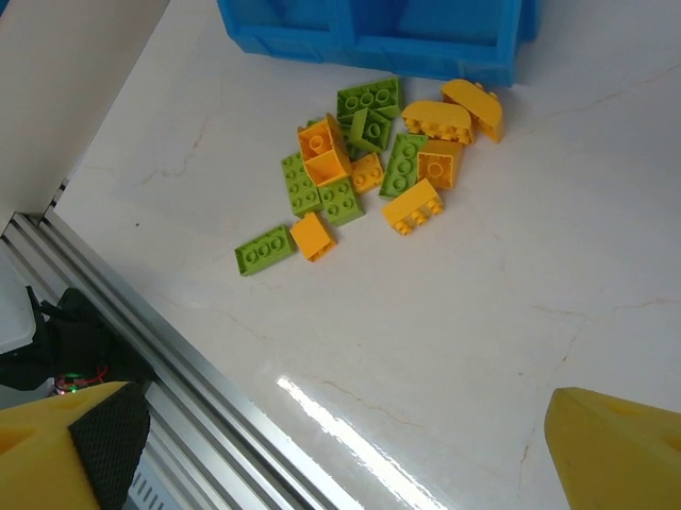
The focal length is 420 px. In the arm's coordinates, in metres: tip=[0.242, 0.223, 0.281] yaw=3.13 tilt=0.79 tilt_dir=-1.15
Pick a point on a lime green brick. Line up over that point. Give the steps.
Lime green brick: pixel (275, 244)
Spot straight below the gripper: (474, 370)
Gap right in the image ≈ -0.188 m
Gap up in the image ≈ 0.122 m
Image right, in the arm's axes = (cos(yaw), sin(yaw)) = (cos(3.13), sin(3.13)) = (-1.000, 0.012)
Image up, in the arm's axes = (-sin(yaw), cos(yaw)) = (-0.012, -1.000)
Move = gap right × image right + gap up × image up = -0.188 × (-1.000, 0.012) + 0.122 × (-0.012, -1.000) = (0.187, -0.124) m
Goal = tip + move = (0.242, 0.223) + (0.187, -0.124) = (0.429, 0.099) m
Distance to move = √(0.187² + (-0.124)²) = 0.224 m
Already lined up (within 0.02 m)? 0.224 ≥ 0.02, so no
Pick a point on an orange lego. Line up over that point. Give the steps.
Orange lego: pixel (462, 92)
Spot straight below the gripper: (474, 370)
Gap right in the image ≈ 0.009 m (measured in the arm's xy plane; from this camera angle, the point appears left of the landing spot)
Gap up in the image ≈ 0.229 m
Image right, in the arm's axes = (cos(yaw), sin(yaw)) = (cos(3.13), sin(3.13)) = (-1.000, 0.012)
Image up, in the arm's axes = (-sin(yaw), cos(yaw)) = (-0.012, -1.000)
Move = gap right × image right + gap up × image up = 0.009 × (-1.000, 0.012) + 0.229 × (-0.012, -1.000) = (-0.012, -0.229) m
Goal = tip + move = (0.242, 0.223) + (-0.012, -0.229) = (0.230, -0.006) m
Distance to move = √((-0.012)² + (-0.229)²) = 0.229 m
Already lined up (within 0.02 m)? 0.229 ≥ 0.02, so no
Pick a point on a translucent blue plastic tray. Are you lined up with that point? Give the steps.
Translucent blue plastic tray: pixel (474, 23)
Spot straight below the gripper: (474, 370)
Gap right in the image ≈ 0.022 m
Gap up in the image ≈ 0.318 m
Image right, in the arm's axes = (cos(yaw), sin(yaw)) = (cos(3.13), sin(3.13)) = (-1.000, 0.012)
Image up, in the arm's axes = (-sin(yaw), cos(yaw)) = (-0.012, -1.000)
Move = gap right × image right + gap up × image up = 0.022 × (-1.000, 0.012) + 0.318 × (-0.012, -1.000) = (-0.026, -0.318) m
Goal = tip + move = (0.242, 0.223) + (-0.026, -0.318) = (0.216, -0.095) m
Distance to move = √((-0.026)² + (-0.318)²) = 0.319 m
Lined up (within 0.02 m)? 0.319 ≥ 0.02, so no
